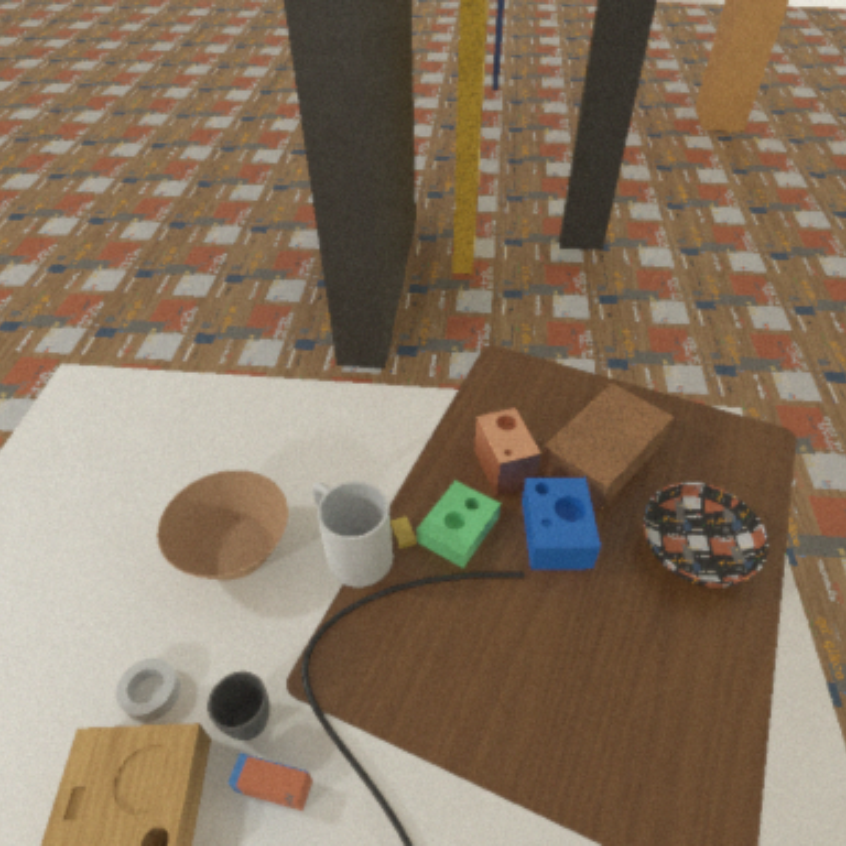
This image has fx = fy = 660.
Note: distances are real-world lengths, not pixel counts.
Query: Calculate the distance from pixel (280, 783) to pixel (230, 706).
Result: 9cm
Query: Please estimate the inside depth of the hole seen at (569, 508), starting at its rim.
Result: 2cm
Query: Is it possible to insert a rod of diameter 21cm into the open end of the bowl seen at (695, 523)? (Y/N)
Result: N
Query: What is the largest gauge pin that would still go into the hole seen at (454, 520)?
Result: 2cm
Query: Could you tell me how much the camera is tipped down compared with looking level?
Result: 47 deg
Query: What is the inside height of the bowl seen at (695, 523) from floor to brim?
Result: 3cm
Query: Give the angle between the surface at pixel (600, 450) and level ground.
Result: 0 deg
